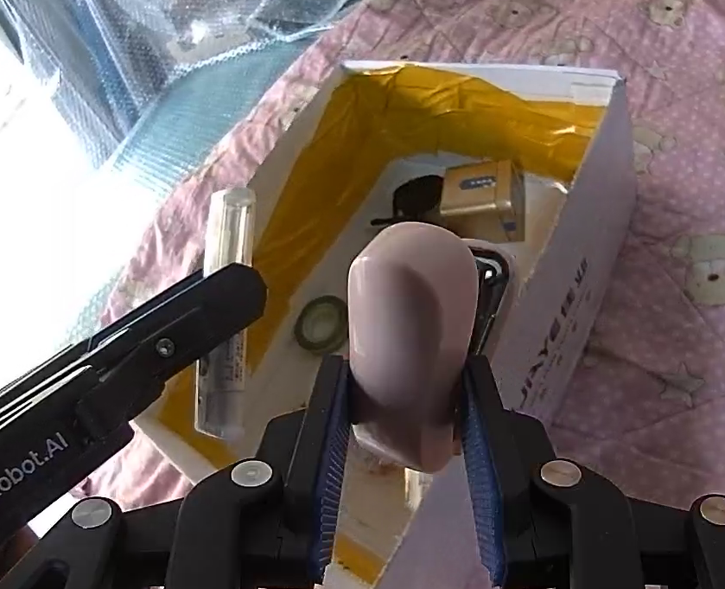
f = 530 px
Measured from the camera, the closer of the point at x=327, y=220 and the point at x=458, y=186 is the point at x=458, y=186.
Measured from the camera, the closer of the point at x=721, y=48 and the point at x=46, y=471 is the point at x=46, y=471.
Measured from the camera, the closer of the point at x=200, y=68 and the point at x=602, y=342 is the point at x=602, y=342.
